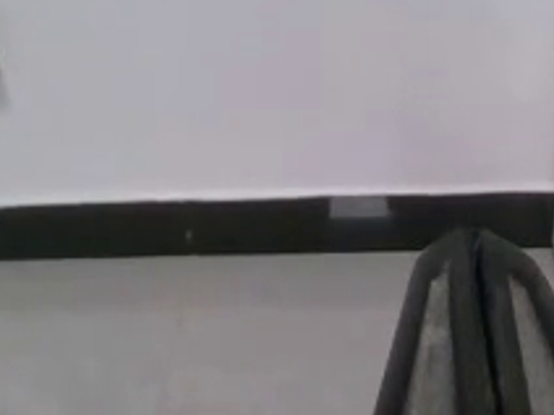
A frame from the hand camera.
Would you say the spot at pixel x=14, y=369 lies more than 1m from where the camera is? no
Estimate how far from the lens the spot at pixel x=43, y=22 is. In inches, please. 30.2in
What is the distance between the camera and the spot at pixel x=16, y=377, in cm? 79.4cm
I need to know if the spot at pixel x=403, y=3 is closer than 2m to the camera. yes
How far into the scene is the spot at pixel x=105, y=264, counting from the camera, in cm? 89.0cm
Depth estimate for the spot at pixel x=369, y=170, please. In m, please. 0.822m
